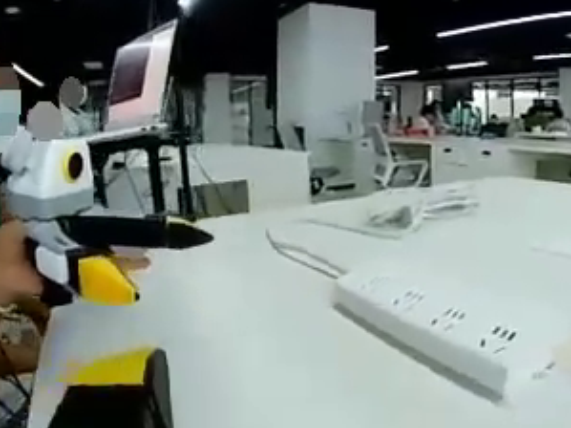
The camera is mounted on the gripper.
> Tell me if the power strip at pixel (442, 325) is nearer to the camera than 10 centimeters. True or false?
False.
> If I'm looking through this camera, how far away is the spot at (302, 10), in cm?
474 centimeters.
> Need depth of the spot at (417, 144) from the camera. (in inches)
133 inches.
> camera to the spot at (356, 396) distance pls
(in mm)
241 millimeters.
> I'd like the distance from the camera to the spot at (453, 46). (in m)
4.84 meters.
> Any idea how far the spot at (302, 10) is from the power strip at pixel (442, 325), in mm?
5208 millimeters.
